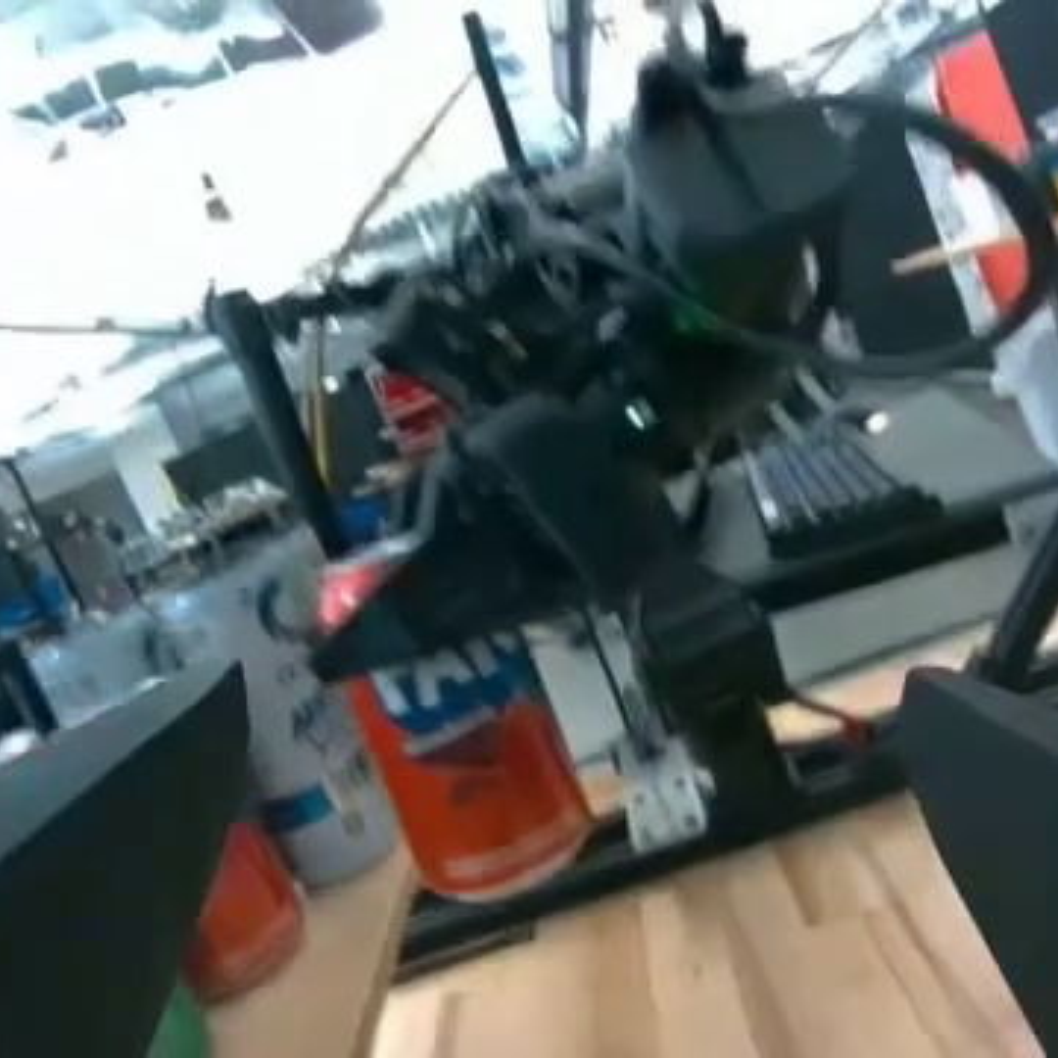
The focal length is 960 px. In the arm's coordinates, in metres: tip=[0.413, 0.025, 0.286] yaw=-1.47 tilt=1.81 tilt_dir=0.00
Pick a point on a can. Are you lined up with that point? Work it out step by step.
Can: pixel (251, 927)
Where the gripper would land if lowered vertically: below the image
Error right in the image ≈ -0.163 m
Error up in the image ≈ 0.258 m
Image right, in the arm's axes = (cos(yaw), sin(yaw)) = (cos(-1.47), sin(-1.47)) = (0.101, -0.995)
Image up, in the arm's axes = (-sin(yaw), cos(yaw)) = (0.995, 0.101)
Move = error right · image right + error up · image up = -0.163 · (0.101, -0.995) + 0.258 · (0.995, 0.101) = (0.240, 0.188) m
New position = tip + move = (0.413, 0.025) + (0.240, 0.188) = (0.653, 0.213) m
Distance to move = √(0.240² + 0.188²) = 0.305 m
Lined up (within 0.02 m)? 0.305 ≥ 0.02, so no
